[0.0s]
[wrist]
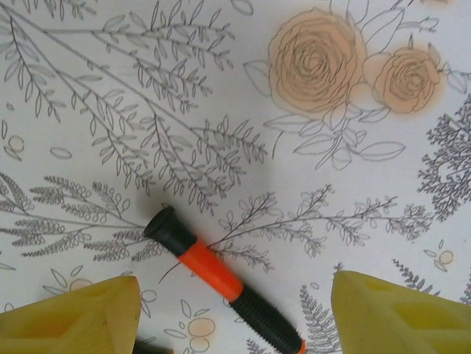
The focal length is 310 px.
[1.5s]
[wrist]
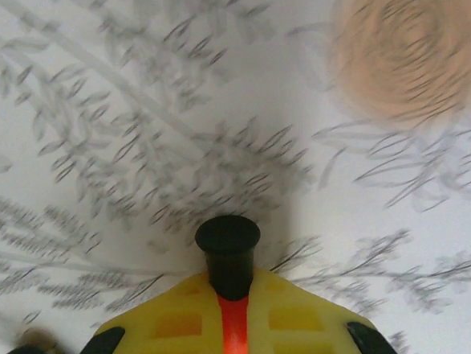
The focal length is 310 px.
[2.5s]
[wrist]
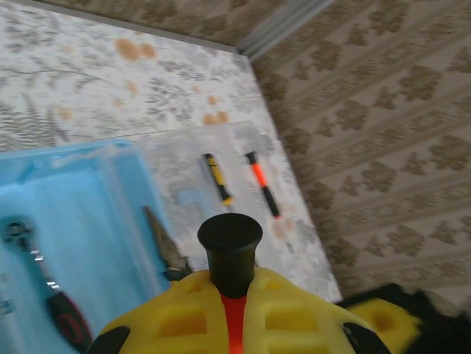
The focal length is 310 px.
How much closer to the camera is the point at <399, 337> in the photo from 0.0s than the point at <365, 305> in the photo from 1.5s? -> 4.1 centimetres.
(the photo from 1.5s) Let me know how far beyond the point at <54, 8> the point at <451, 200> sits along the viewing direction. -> Approximately 2.1 centimetres.
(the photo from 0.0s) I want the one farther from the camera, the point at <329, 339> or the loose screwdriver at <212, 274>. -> The point at <329, 339>.
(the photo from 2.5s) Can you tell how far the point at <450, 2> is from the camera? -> Approximately 53.1 centimetres.
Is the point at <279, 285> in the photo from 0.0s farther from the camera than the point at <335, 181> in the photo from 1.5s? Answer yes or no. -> Yes.
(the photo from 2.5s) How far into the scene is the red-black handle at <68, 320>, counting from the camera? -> Approximately 28.7 centimetres.
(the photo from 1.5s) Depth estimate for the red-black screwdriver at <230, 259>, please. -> Approximately 7.7 centimetres.
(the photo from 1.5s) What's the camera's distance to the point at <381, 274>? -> Approximately 9.6 centimetres.
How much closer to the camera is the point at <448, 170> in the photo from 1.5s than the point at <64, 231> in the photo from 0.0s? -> 4.7 centimetres.
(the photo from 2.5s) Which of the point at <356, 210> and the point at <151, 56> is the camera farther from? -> The point at <356, 210>.
